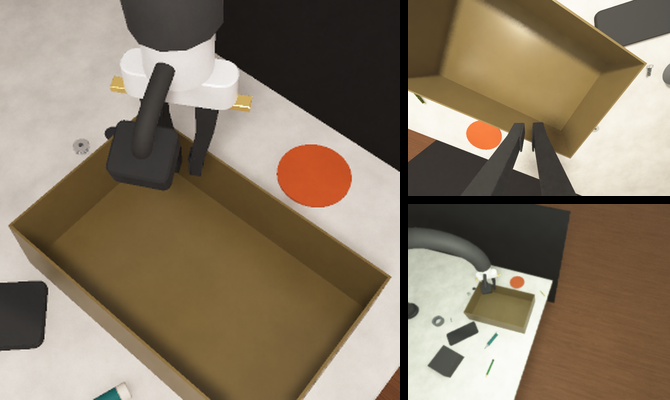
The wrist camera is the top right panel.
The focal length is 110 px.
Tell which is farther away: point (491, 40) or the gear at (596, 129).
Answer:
the gear at (596, 129)
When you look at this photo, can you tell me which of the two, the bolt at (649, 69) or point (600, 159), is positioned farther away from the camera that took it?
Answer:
point (600, 159)
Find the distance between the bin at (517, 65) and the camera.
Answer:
225 millimeters
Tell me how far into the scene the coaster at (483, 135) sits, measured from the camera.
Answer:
277 millimeters
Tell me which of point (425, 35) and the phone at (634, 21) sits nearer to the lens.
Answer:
point (425, 35)
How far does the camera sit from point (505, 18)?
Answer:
198 millimeters
